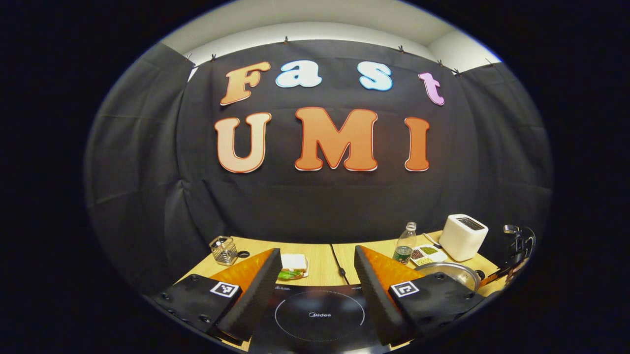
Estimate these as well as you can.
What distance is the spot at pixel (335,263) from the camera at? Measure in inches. 20.3 inches, roughly.
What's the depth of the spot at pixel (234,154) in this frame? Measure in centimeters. About 67.4 centimeters.
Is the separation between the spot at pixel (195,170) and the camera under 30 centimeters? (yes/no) no
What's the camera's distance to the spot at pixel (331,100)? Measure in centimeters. The camera is 64.8 centimeters from the spot at pixel (331,100).
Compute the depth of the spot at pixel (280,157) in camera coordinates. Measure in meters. The camera is 0.662 meters from the spot at pixel (280,157).
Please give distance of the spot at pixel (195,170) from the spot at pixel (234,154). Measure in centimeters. About 27.9 centimeters apart.
